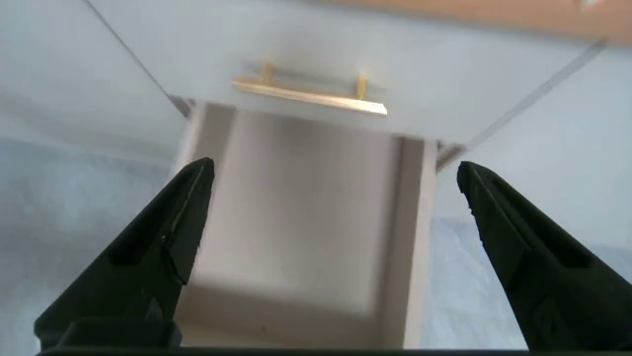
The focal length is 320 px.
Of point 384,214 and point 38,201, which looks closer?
point 384,214

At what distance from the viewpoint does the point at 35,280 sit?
2.858 ft

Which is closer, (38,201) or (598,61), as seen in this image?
(598,61)

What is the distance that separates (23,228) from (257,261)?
0.828 metres

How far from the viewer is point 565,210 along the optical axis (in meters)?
0.618

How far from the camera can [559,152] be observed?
389 millimetres

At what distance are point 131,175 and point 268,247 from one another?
0.621 m

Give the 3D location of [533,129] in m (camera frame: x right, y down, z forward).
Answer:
(0.239, -0.051, 0.345)

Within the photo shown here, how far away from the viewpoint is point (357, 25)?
0.236m

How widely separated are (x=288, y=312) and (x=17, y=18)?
487 millimetres

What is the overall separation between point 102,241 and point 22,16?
76.0cm

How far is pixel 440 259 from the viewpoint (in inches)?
34.12

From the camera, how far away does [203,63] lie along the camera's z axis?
32.3cm

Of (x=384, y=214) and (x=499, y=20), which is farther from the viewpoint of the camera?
(x=384, y=214)

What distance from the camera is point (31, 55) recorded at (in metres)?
0.370

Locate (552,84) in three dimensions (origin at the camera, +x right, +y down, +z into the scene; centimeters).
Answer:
(20.2, -7.7, 26.9)

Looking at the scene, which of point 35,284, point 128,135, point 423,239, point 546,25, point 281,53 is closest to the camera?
point 546,25

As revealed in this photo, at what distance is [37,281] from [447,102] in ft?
3.644

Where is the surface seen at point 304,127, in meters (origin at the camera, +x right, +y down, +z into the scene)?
(-0.016, -0.086, 0.565)

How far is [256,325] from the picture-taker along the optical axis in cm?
51.4

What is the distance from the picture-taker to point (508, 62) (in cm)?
25.1

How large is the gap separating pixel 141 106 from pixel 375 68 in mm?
354

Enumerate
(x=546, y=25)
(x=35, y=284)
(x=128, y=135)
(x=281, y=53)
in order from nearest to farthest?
1. (x=546, y=25)
2. (x=281, y=53)
3. (x=128, y=135)
4. (x=35, y=284)
